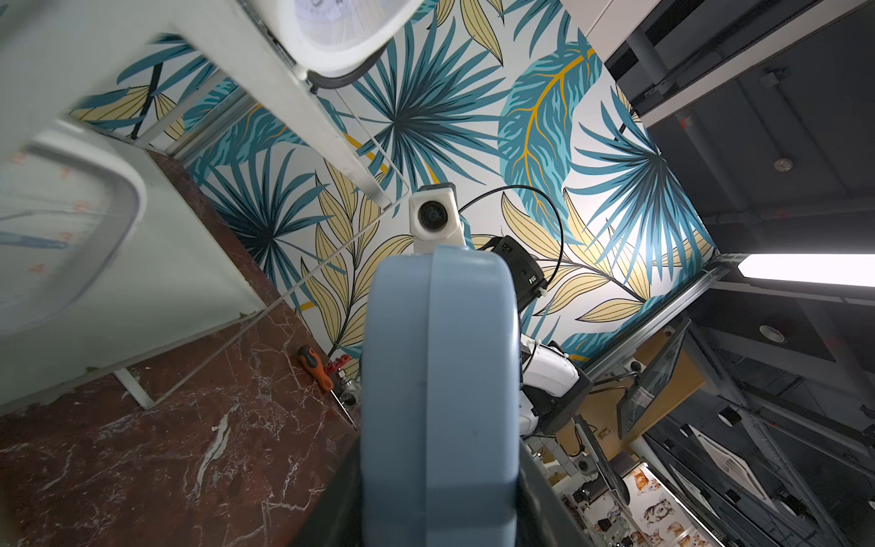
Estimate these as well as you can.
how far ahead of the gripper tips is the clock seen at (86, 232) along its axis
approximately 7.2 cm
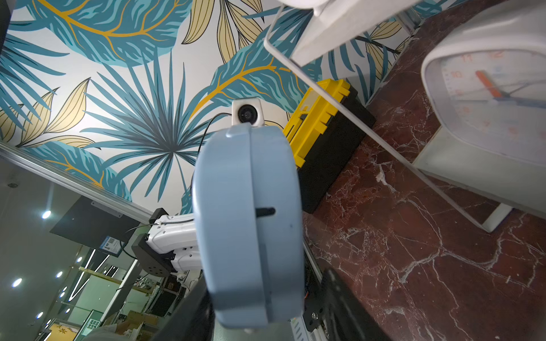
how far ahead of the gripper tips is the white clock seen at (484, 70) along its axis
approximately 7.6 cm
